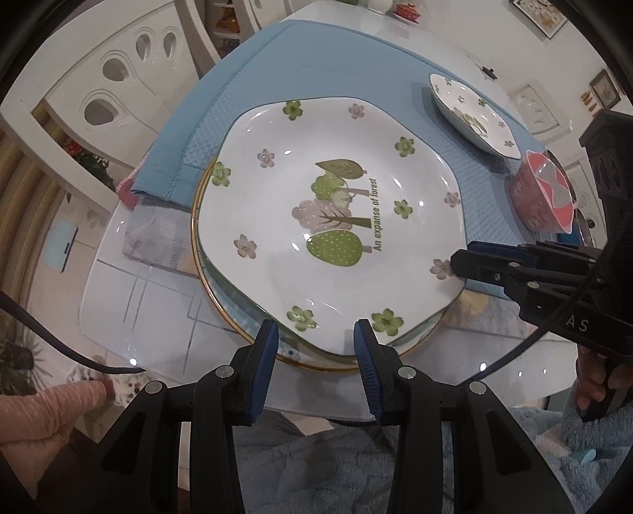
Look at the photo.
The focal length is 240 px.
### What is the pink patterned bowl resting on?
The pink patterned bowl is resting on the table.

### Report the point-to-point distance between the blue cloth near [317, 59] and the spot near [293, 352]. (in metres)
0.355 m

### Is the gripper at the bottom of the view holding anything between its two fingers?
No, there is nothing gripped between its two fingers.

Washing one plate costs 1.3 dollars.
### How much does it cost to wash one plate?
It costs 1.3 dollars to wash one plate.

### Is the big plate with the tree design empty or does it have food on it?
The big plate is empty.

